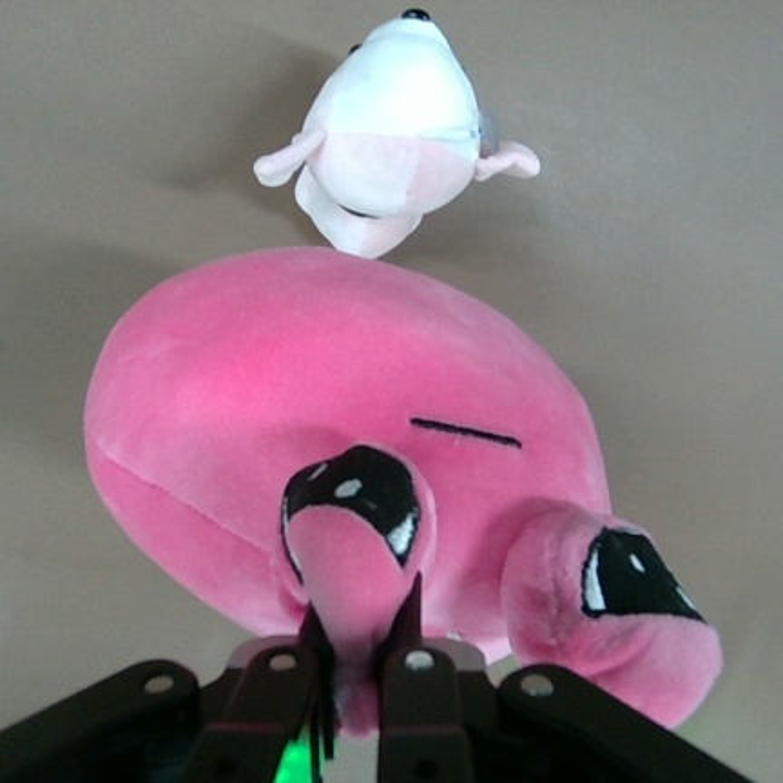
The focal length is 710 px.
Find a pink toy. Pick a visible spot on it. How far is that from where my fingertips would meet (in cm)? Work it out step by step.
Where the fingertips would meet: pixel (367, 635), depth ~ 16.4 cm
Pink toy: pixel (319, 426), depth ~ 19.9 cm
Forward = object depth - fingertip depth = 19.9 - 16.4 = 3.5 cm
Right of the fingertips ~ -1.6 cm
Down from the fingertips ~ -4.6 cm
Straight-line distance = sqrt(forward**2 + right**2 + down**2) = sqrt(3.5**2 + (-1.6)**2 + (-4.6)**2) = 6.0 cm
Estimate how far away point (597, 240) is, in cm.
59.2
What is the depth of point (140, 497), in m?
0.202
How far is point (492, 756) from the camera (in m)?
0.108
